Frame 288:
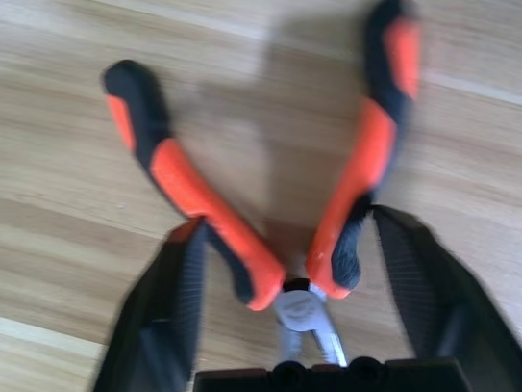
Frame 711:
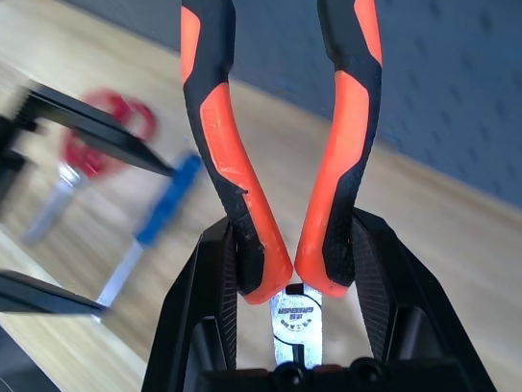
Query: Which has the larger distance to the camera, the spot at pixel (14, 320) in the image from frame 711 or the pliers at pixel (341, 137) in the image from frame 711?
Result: the spot at pixel (14, 320) in the image from frame 711
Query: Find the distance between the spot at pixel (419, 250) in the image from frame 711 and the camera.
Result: 10.5in
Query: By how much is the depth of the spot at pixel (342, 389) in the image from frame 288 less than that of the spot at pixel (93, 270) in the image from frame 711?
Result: 9.9in
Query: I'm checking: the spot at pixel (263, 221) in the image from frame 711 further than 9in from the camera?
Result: no
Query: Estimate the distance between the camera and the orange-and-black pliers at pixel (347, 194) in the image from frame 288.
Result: 5.0in
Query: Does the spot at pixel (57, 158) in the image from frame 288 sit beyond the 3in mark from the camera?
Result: yes
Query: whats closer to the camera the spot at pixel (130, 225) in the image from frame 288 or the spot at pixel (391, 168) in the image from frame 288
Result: the spot at pixel (391, 168) in the image from frame 288
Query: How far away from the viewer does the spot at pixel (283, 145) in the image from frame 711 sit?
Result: 12.9in
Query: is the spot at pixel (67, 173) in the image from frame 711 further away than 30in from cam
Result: no
